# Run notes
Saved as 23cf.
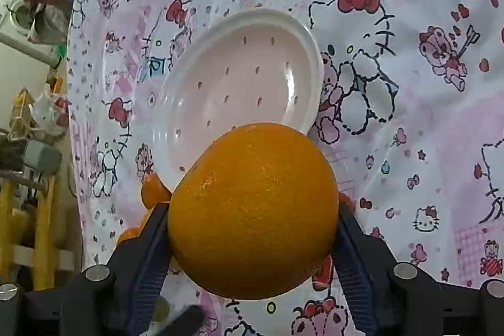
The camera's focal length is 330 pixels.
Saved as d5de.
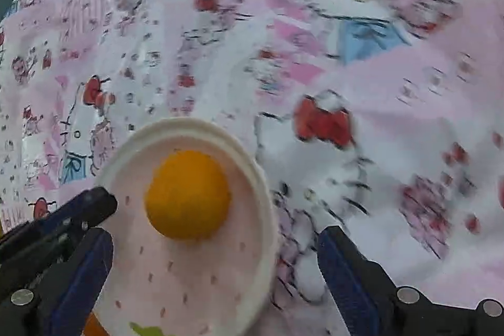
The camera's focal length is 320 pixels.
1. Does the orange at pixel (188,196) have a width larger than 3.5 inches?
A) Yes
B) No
B)
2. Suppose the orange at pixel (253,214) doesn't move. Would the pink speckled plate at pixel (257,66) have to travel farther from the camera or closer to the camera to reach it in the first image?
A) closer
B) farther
A)
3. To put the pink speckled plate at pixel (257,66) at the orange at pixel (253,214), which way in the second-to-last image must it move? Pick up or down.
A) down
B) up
A)
